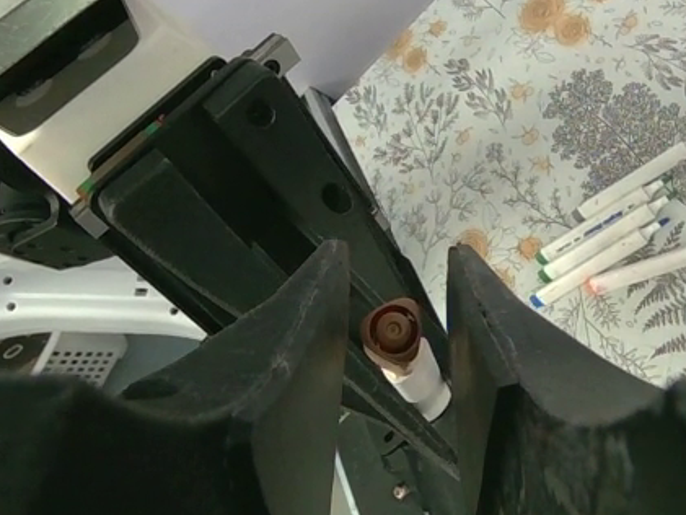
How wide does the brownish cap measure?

1.3 centimetres

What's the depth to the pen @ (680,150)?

47.9 centimetres

